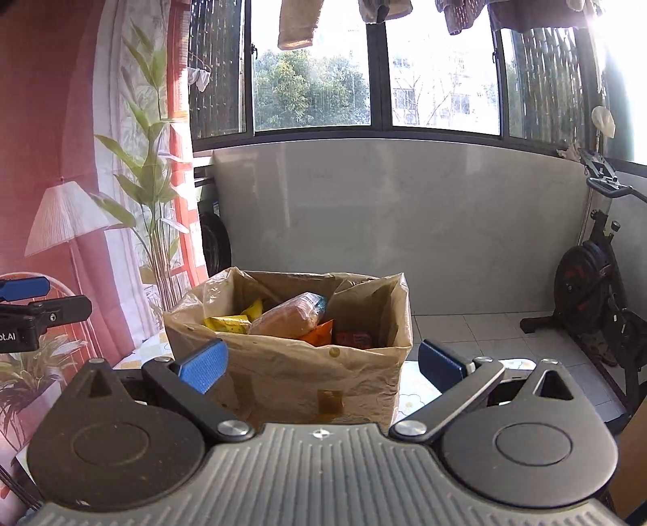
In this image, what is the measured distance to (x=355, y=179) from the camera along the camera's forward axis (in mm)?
1467

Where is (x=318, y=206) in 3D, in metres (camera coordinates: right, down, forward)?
(-0.015, -0.309, 1.540)

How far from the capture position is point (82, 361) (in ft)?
1.626

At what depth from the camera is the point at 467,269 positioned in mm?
1556

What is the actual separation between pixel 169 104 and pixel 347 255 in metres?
1.153

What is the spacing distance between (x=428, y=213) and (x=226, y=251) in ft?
3.506

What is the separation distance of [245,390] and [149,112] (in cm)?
73.5

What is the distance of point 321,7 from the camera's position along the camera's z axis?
35.52 inches

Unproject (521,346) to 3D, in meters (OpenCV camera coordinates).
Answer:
(1.054, 0.420, 1.299)

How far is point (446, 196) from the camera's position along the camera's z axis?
143.4 cm

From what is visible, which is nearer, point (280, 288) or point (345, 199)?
point (280, 288)

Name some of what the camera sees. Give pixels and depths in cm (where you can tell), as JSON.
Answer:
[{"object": "yellow pack", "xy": [229, 322], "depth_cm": 43.4}, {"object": "tall plant", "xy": [150, 182], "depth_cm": 69.6}, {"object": "large orange-pink bag", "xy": [289, 318], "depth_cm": 39.5}, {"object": "exercise bike", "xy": [599, 275]}, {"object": "cardboard box", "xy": [283, 376], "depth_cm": 31.4}, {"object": "orange pack", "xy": [320, 334], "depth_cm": 41.2}]

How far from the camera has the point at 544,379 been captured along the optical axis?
0.067 meters

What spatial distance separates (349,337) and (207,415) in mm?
418

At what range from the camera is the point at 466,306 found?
5.388ft

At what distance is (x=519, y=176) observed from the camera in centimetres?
133.1

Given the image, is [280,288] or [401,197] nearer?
[280,288]

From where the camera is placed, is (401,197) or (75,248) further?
(401,197)
